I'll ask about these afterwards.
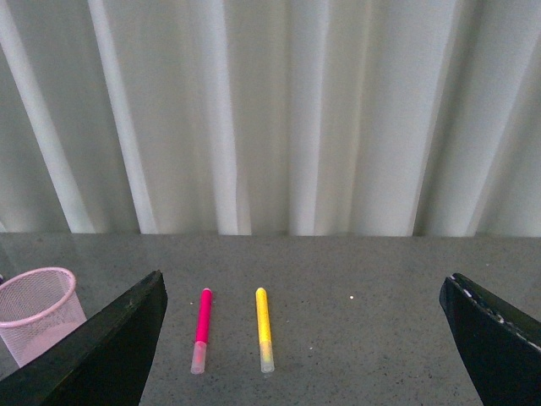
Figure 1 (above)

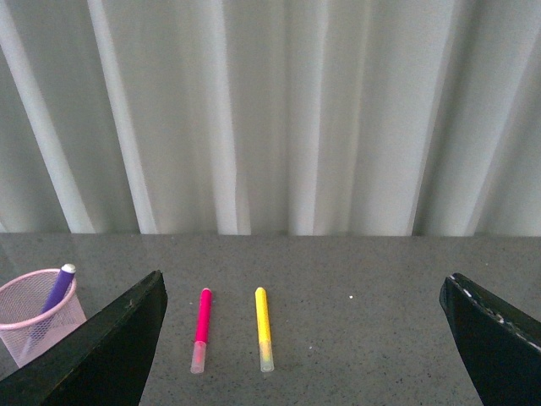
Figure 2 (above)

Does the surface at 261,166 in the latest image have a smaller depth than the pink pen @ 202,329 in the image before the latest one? No.
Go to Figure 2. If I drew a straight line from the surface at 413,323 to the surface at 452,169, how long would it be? 29.6 cm.
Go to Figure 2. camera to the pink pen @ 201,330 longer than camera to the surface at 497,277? No.
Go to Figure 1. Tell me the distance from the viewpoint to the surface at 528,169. 59.3 cm.
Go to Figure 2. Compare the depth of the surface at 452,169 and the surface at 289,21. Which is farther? The surface at 452,169.
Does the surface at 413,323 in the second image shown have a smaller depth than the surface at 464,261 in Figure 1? Yes.
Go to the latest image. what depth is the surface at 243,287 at 52.1 cm.
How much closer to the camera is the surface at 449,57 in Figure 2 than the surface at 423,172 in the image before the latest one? 9.7 cm.
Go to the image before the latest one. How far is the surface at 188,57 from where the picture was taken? 53.3 cm.
